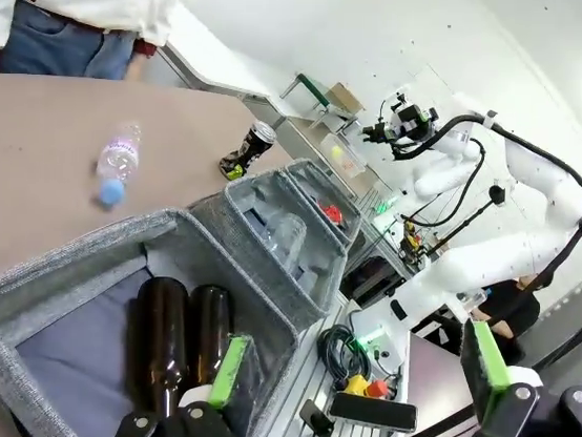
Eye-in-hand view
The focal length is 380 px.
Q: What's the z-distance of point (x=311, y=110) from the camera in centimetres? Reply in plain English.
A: Point (x=311, y=110) sits about 220 cm away.
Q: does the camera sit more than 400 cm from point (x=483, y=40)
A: No
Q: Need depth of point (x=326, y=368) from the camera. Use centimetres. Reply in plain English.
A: It's 82 cm away.
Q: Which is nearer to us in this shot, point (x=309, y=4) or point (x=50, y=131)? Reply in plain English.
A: point (x=50, y=131)
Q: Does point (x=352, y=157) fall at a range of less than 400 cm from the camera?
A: Yes
